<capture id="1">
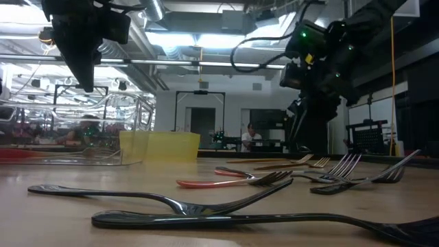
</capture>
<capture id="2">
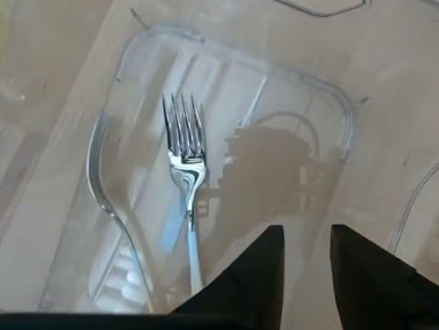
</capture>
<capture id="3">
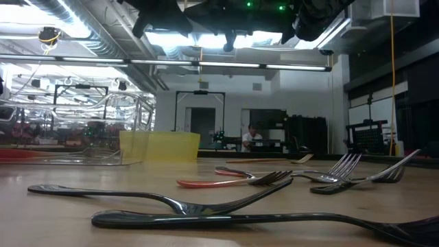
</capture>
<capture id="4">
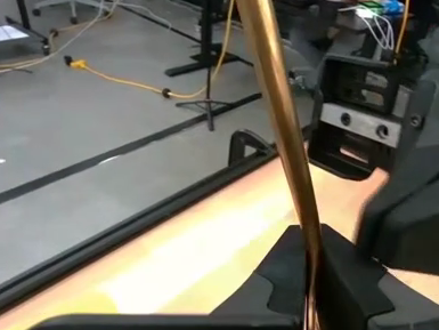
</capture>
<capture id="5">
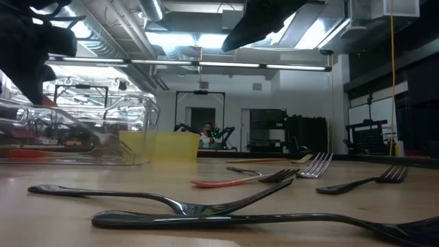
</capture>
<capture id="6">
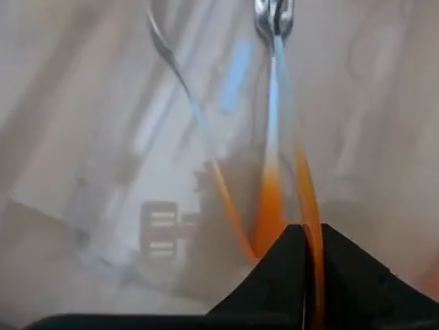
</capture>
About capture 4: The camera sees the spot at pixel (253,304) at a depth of 60 mm.
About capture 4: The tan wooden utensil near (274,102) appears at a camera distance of 70 mm.
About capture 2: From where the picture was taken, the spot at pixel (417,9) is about 210 mm away.
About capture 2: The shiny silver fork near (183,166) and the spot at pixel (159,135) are 23 mm apart.
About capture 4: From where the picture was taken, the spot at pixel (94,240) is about 454 mm away.
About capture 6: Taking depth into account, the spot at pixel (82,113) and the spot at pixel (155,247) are 79 mm apart.
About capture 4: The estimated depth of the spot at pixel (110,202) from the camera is 1815 mm.
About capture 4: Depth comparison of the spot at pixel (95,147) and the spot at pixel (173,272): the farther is the spot at pixel (95,147).
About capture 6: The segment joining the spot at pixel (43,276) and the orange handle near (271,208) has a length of 122 mm.
